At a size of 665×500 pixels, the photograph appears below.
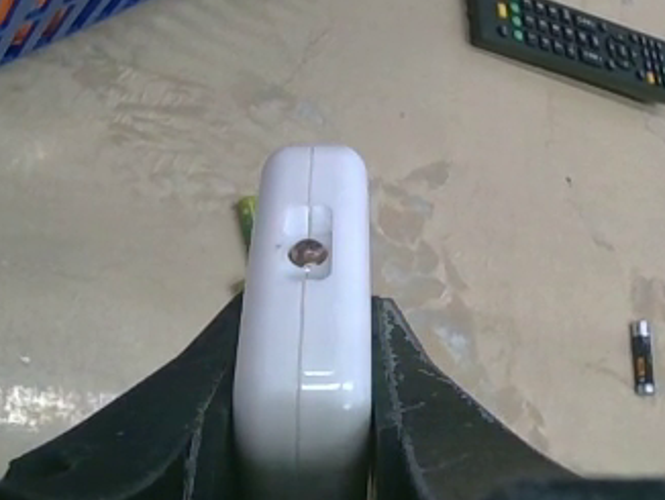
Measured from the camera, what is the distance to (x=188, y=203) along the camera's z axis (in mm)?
339

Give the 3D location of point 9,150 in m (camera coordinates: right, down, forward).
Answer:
(-0.123, -0.038, 0.305)

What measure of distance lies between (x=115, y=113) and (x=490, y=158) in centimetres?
21.5

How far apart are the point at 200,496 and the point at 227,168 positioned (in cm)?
28.2

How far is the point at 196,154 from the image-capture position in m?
0.348

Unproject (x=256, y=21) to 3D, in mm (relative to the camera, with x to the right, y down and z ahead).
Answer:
(-38, -113, 385)

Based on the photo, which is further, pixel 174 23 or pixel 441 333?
pixel 441 333

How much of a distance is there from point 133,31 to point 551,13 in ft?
0.893

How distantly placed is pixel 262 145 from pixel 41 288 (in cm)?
11.9

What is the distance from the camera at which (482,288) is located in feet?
1.367

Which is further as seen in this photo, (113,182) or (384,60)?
(384,60)

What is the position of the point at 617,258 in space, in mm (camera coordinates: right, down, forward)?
(175, 5, 483)

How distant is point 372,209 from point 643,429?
0.679 ft

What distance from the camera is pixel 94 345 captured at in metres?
0.303

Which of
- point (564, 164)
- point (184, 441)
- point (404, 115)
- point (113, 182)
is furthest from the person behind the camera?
point (564, 164)

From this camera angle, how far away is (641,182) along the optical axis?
20.48 inches

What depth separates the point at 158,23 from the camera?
14.00 inches

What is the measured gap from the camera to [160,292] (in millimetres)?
322

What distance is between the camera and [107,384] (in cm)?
30.1

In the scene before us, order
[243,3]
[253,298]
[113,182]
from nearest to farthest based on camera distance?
[253,298] → [113,182] → [243,3]

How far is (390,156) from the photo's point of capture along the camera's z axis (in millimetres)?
408

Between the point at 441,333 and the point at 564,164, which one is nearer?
the point at 441,333

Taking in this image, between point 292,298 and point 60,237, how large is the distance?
0.227 m
